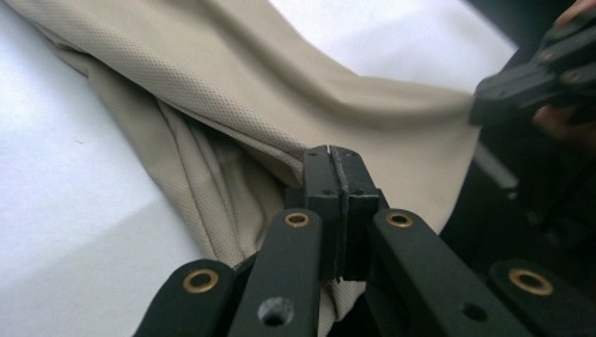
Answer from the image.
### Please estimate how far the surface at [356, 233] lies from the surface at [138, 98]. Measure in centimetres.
10.5 centimeters

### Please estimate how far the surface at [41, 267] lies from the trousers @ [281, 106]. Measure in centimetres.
12.1 centimeters

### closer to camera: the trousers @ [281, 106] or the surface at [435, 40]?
the trousers @ [281, 106]

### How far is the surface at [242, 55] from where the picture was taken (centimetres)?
17.2 centimeters

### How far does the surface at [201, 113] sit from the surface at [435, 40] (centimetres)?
31.0 centimeters

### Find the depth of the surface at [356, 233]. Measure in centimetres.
8.2 centimeters

